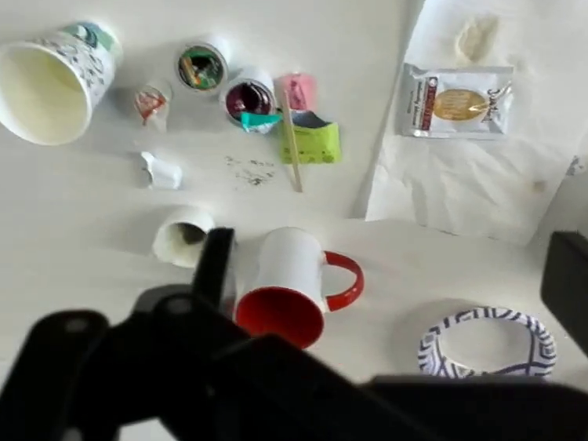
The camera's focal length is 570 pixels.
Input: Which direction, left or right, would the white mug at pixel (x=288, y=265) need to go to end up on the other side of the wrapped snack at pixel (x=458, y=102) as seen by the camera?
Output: right
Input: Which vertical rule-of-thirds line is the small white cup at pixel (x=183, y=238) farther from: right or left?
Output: right
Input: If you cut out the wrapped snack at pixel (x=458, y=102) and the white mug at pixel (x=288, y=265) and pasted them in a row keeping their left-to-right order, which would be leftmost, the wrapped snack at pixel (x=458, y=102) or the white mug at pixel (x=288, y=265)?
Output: the white mug
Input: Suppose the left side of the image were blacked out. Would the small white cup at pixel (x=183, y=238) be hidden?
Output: yes
